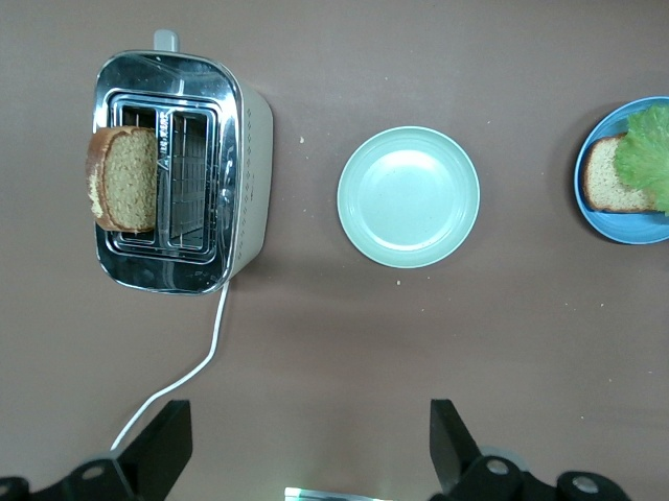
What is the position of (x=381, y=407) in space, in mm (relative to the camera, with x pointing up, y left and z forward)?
(-250, -70, 662)

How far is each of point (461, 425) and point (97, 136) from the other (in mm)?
390

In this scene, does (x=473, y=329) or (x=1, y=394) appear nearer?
(x=473, y=329)

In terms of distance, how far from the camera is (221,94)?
396 millimetres

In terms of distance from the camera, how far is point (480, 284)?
24.14 inches

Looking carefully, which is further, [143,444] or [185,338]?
[185,338]

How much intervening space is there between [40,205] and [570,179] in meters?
0.789

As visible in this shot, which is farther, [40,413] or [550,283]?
[40,413]

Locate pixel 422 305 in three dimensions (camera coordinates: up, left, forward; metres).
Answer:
(-0.077, -0.130, 0.623)

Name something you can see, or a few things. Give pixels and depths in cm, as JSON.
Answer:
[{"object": "blue plate", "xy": [628, 224], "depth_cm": 57.5}, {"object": "toaster slice", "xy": [125, 176], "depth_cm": 39.7}]

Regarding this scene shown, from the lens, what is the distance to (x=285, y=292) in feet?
2.057

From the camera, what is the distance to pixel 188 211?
0.442m

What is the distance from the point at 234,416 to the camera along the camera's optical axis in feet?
2.216

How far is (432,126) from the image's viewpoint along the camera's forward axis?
1.867ft

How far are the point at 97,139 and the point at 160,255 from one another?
0.418ft

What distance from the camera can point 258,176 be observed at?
0.501m

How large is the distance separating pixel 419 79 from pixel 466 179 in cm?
15.2

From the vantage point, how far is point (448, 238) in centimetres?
58.4
